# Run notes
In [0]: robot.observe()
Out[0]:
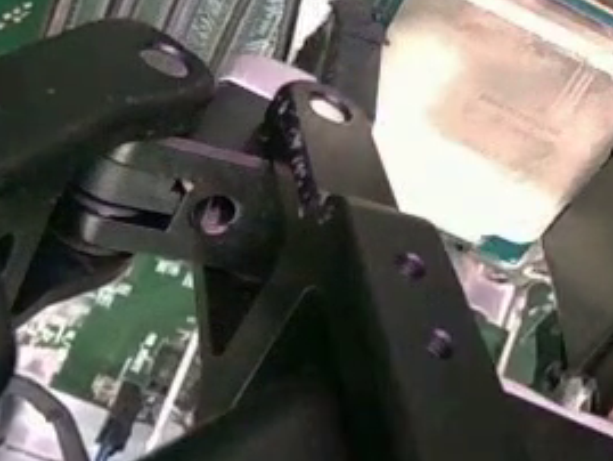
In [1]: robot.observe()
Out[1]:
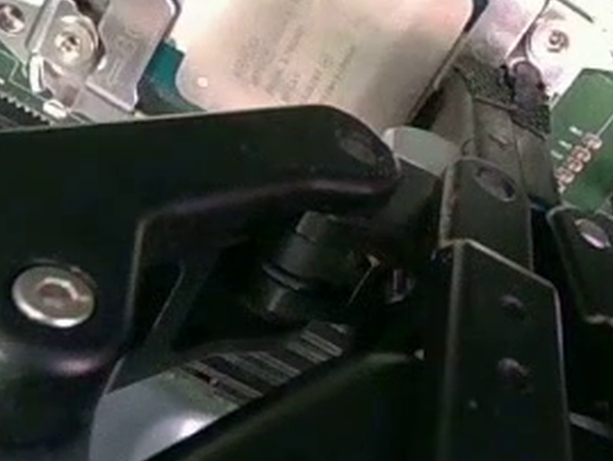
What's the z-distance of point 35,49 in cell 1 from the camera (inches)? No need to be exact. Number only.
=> 6
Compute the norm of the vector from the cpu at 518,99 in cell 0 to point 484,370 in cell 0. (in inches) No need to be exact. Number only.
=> 3
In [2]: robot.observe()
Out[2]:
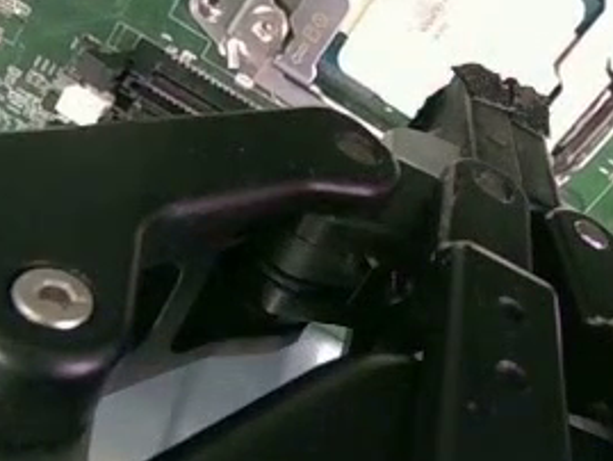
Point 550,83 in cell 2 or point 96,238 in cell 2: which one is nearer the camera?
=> point 96,238 in cell 2
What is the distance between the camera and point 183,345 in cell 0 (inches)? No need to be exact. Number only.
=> 9
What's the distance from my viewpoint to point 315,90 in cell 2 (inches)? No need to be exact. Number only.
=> 8
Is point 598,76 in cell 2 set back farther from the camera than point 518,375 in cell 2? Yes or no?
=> yes
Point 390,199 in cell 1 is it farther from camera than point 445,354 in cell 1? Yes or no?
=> yes
